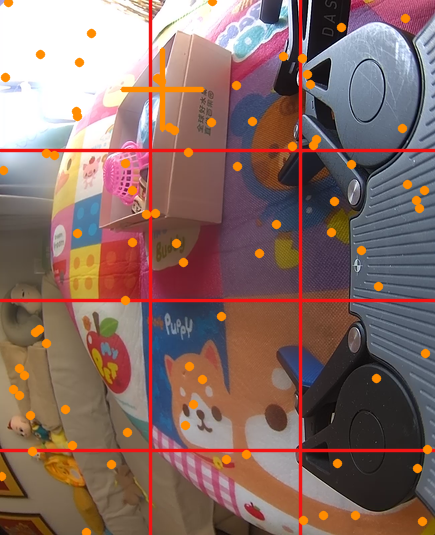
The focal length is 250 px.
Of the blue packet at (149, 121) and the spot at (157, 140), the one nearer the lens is the spot at (157, 140).
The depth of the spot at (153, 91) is 10.8 in.
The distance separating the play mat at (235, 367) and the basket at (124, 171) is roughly 9.4 in.
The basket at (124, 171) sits 10.3 in from the camera.
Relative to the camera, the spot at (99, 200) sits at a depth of 16.5 in.
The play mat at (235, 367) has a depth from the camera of 7.7 in.
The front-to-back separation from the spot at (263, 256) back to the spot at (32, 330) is 29.0 in.
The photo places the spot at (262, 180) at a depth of 6.9 in.
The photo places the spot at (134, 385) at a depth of 13.6 in.
